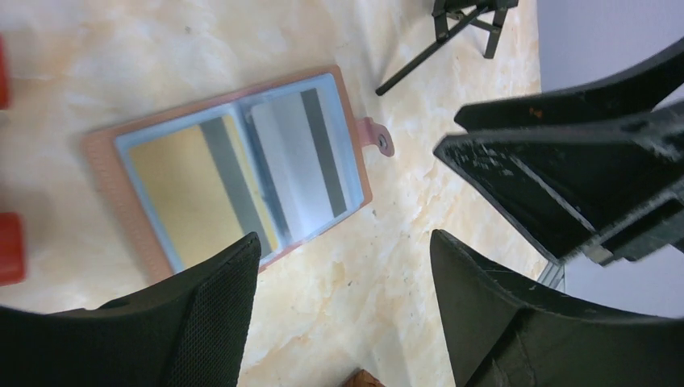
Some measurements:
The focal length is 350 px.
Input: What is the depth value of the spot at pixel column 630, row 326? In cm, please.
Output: 4.5
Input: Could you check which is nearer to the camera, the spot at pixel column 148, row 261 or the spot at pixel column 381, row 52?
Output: spot at pixel column 148, row 261
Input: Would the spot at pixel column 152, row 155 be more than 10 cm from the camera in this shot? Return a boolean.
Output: true
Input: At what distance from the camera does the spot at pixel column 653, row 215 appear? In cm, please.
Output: 14.5
